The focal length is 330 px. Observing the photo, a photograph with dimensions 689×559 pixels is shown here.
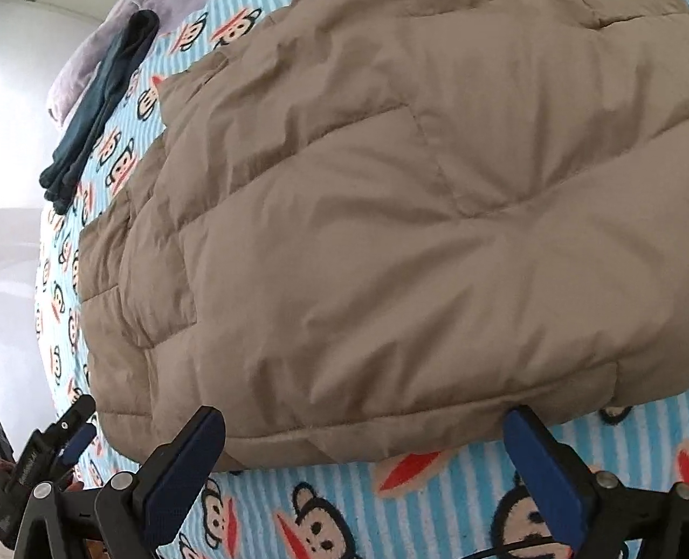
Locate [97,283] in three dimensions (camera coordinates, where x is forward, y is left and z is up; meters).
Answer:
(0.234, 0.219, 0.004)

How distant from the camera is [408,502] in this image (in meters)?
0.17

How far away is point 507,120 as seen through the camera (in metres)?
0.10

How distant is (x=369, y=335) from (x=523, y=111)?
0.319 ft

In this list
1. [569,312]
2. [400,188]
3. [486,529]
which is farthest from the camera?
[486,529]

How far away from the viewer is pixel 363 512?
17.8 centimetres

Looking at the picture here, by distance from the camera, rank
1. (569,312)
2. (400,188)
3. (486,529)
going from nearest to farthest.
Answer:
1. (569,312)
2. (400,188)
3. (486,529)

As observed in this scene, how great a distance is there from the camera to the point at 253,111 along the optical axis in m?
0.14

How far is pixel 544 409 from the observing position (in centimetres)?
9.6

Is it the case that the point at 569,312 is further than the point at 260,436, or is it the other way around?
the point at 260,436

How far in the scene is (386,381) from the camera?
111 millimetres

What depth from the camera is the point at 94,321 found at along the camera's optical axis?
23.1 cm

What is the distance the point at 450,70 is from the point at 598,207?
0.07 metres

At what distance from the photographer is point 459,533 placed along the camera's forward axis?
0.477 ft

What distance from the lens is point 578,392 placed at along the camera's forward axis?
0.09 m

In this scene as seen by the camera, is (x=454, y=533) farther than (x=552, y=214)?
Yes

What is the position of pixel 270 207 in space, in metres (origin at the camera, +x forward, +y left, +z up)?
(0.133, 0.031, 0.030)

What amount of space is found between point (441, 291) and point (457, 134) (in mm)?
55

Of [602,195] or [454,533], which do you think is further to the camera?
[454,533]

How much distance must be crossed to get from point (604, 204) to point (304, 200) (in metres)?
0.11

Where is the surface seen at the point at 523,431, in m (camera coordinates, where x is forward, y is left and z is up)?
(0.084, -0.055, -0.046)

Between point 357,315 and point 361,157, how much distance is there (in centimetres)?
5.8

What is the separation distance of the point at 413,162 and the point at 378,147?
0.01m
